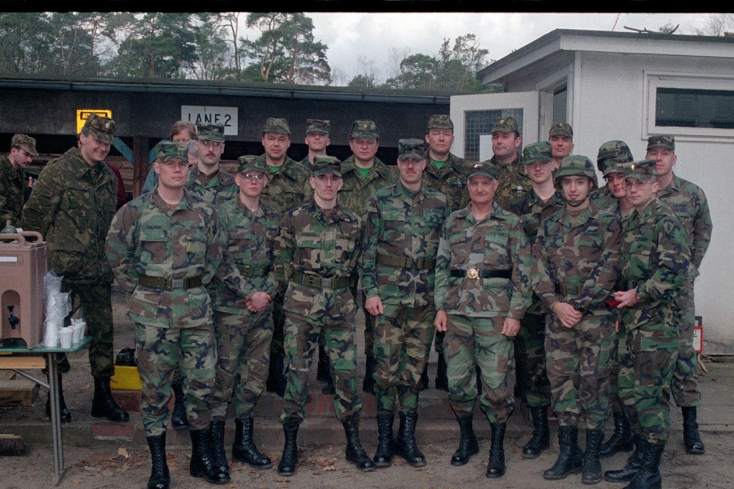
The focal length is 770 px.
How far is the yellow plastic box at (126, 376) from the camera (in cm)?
612.9
